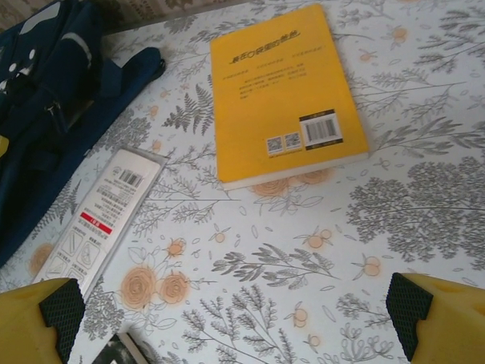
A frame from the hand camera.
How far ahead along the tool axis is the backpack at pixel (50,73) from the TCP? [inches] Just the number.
13.1
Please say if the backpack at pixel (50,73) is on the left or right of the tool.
left
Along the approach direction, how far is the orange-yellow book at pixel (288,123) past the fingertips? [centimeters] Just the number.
23.2
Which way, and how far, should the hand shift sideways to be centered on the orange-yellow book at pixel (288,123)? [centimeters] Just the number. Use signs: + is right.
5.7
